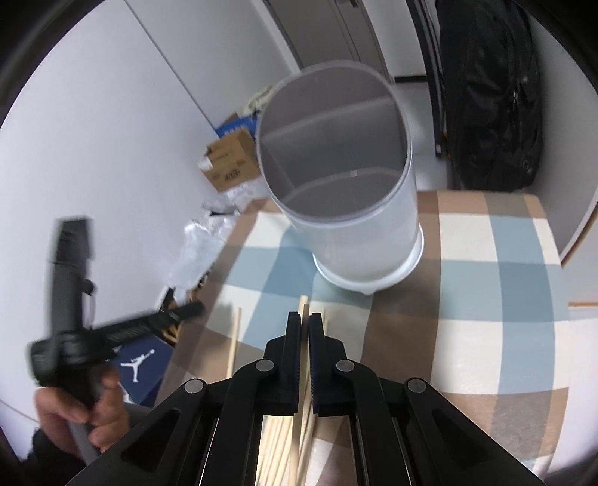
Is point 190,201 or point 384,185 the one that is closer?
point 384,185

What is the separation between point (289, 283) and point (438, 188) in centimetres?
81.2

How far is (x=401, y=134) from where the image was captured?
5.23 inches

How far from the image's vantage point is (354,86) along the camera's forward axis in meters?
0.142

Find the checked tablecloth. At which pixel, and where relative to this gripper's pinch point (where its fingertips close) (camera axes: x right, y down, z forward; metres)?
[486,284], offset (0.169, -0.013, 0.037)

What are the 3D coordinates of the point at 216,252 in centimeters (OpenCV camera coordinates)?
(-33.6, -2.8, 83.1)

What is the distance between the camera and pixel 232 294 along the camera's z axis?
0.915 feet

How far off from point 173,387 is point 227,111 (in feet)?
4.904

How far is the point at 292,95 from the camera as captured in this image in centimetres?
15.9

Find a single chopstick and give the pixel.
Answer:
(304, 359)

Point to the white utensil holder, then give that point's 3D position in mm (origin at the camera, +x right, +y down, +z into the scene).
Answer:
[355, 224], at (31, -21, 137)

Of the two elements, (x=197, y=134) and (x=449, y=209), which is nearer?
(x=449, y=209)

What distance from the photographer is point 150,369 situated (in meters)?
0.592

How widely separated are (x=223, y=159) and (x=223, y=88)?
0.659m

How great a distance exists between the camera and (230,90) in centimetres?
116.3

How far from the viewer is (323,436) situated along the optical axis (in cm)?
15.1

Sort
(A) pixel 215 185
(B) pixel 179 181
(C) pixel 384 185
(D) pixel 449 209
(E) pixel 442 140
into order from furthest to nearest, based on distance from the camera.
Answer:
1. (A) pixel 215 185
2. (B) pixel 179 181
3. (E) pixel 442 140
4. (D) pixel 449 209
5. (C) pixel 384 185

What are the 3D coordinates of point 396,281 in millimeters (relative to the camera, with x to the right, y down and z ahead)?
(82, 20, 194)

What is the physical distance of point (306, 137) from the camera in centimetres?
16.0

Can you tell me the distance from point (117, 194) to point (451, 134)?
113.4 cm

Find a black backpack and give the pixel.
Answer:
(493, 97)
